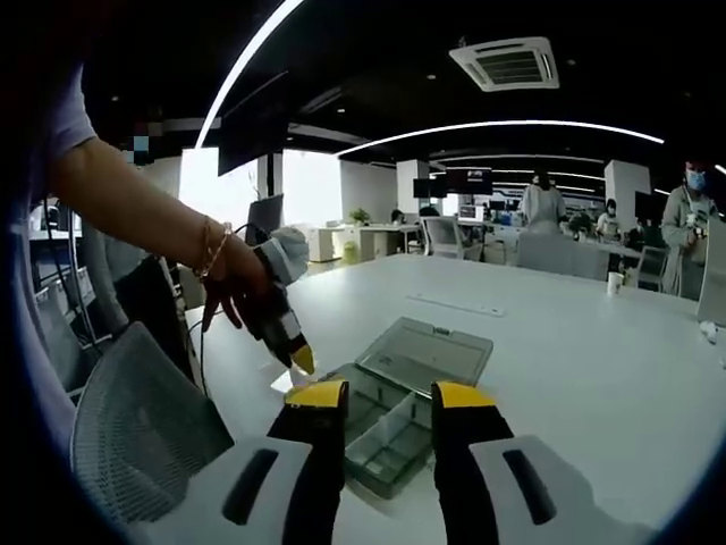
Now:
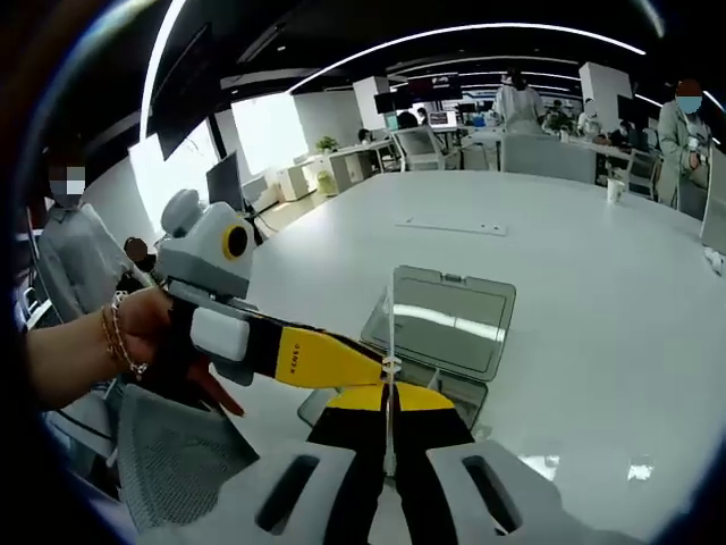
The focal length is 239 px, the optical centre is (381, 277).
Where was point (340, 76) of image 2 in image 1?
[387, 153]
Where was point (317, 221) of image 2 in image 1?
[336, 280]
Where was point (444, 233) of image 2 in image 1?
[446, 308]
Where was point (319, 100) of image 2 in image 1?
[362, 172]
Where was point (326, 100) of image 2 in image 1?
[368, 173]
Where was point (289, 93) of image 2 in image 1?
[337, 157]
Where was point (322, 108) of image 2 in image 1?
[364, 180]
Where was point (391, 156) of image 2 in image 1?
[418, 242]
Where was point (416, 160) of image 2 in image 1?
[439, 248]
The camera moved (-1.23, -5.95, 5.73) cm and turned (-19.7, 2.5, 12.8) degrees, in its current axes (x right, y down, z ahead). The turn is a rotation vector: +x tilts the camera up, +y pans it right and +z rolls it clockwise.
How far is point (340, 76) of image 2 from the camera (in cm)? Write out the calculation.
In image 1: (387, 153)
Lens distortion: too large to triangulate
Estimated depth ≈ 392.7 cm
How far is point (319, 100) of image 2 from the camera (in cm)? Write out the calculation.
In image 1: (362, 172)
Lens distortion: too large to triangulate
Estimated depth ≈ 422.4 cm
